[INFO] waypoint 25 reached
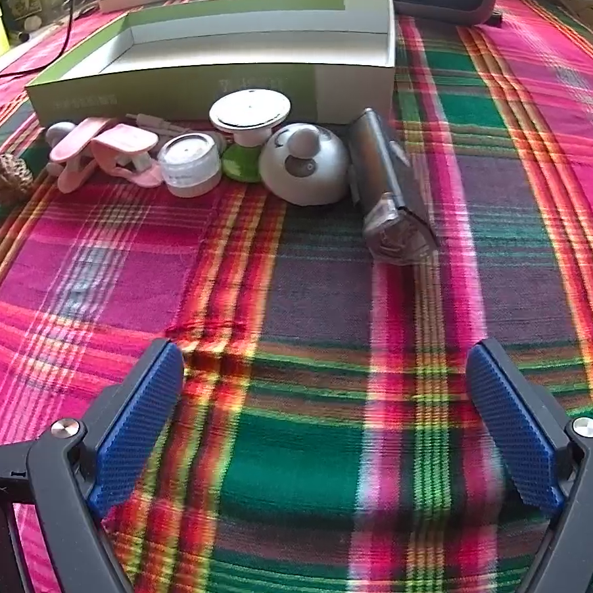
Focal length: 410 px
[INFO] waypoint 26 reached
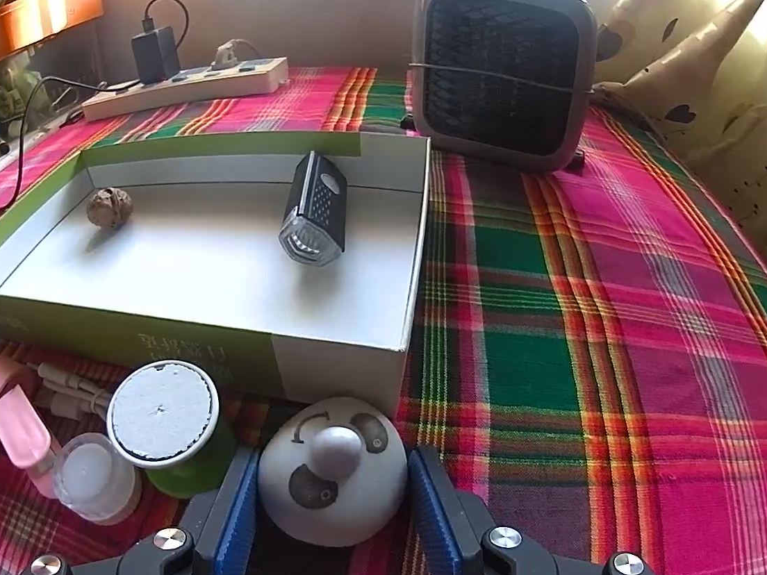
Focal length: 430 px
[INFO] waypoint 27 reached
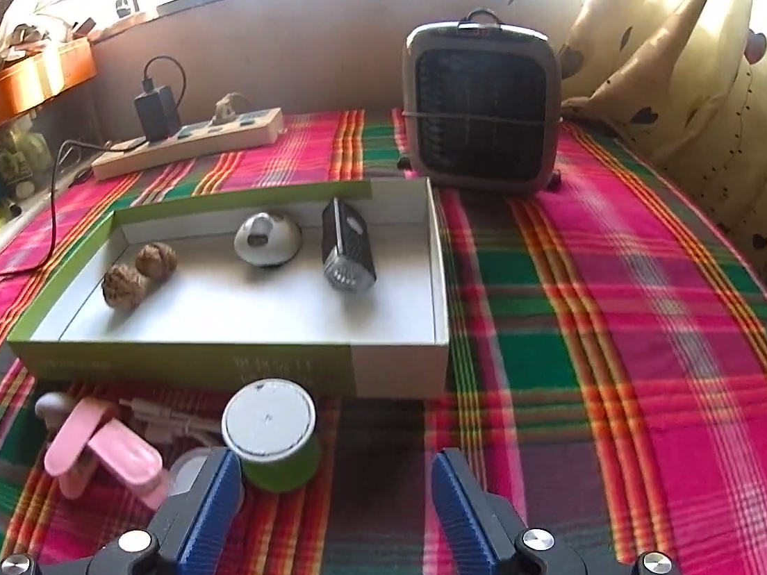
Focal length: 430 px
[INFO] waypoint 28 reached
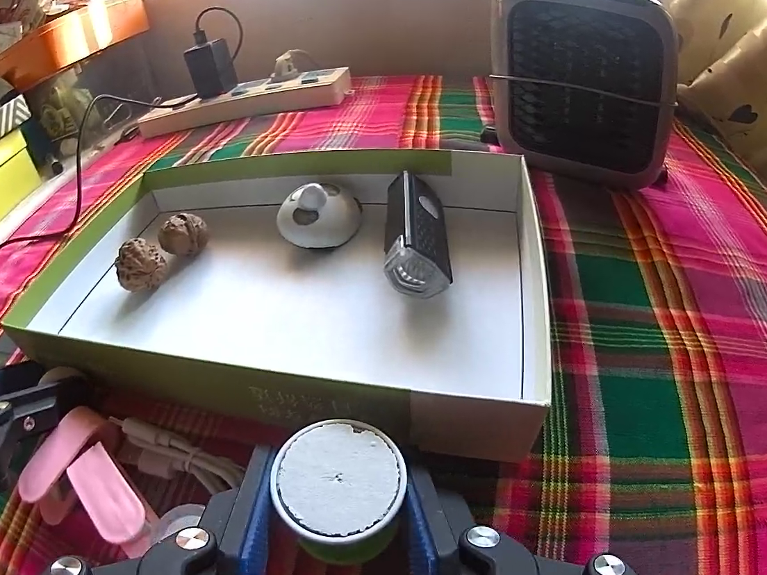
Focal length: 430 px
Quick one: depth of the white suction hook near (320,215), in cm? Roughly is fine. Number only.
20
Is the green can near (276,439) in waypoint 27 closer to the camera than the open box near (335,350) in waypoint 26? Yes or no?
No.
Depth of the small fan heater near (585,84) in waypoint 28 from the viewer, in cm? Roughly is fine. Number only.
17
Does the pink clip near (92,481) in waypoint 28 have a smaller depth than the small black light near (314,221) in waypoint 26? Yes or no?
Yes.
